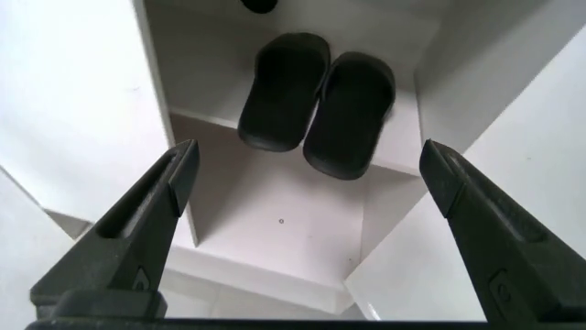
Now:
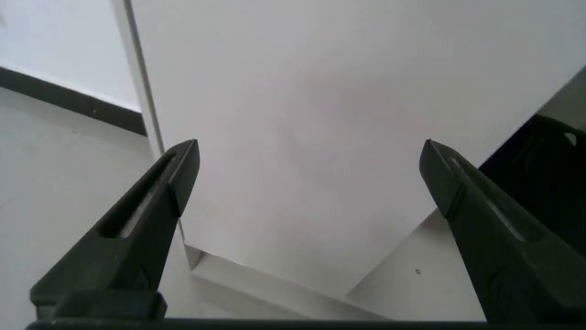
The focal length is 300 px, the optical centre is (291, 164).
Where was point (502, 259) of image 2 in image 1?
on the gripper
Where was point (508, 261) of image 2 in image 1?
on the gripper
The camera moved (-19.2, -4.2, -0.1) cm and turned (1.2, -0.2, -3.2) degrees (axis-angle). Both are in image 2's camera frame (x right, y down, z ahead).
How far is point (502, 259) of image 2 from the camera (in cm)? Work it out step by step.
Match in image 1: it moves with the camera, so can't triangulate
Depth: about 7.6 cm
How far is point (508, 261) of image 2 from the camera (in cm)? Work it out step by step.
Match in image 1: it moves with the camera, so can't triangulate
Depth: about 7.4 cm
